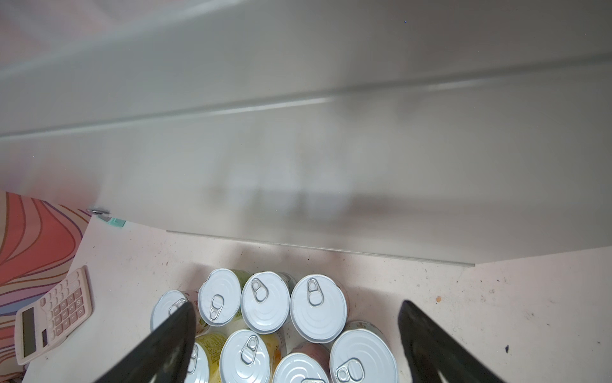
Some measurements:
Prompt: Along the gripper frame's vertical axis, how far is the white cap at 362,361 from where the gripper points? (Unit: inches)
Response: The gripper should go 7.3 in down.

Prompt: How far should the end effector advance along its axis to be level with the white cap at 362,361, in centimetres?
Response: Around 7.4 cm forward.

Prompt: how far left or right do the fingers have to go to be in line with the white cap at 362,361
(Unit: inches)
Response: 3.2 in to the right, approximately.

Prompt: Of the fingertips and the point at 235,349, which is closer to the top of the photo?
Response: The fingertips are closer to the top edge than the point at 235,349.

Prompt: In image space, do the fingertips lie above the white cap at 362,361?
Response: Yes.

